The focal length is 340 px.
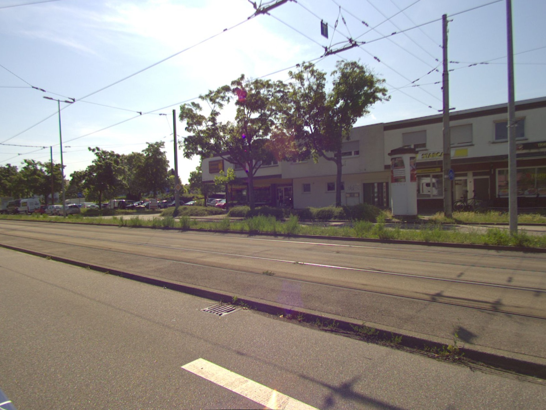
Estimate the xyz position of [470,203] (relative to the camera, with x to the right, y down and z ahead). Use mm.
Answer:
(13260, -102, 24093)

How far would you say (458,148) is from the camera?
2504cm

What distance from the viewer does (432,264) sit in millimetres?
7415

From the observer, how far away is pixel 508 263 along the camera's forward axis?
7.33 m

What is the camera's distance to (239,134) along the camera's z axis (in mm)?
24822

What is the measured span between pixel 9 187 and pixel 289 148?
5906 centimetres

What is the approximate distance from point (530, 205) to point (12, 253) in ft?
97.0

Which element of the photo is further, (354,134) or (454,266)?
(354,134)

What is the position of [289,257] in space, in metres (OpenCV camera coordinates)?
(0.41, 1.28, 8.60)

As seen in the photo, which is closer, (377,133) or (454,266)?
(454,266)

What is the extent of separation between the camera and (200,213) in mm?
30578

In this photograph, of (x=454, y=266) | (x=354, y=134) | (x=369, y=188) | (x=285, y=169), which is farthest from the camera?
(x=285, y=169)

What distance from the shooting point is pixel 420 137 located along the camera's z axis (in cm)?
2661

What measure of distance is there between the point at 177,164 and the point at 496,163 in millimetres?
26906

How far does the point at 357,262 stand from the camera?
786 cm

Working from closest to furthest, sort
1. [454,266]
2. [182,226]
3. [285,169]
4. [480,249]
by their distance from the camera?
[454,266] → [480,249] → [182,226] → [285,169]

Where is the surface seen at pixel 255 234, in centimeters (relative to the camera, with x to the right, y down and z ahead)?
(-73, 117, 1370)

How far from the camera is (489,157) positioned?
2402 cm

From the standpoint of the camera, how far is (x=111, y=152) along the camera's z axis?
46058 millimetres

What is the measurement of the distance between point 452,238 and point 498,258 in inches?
78.2

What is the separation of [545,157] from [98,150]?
49.0 metres

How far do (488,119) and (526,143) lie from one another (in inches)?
104
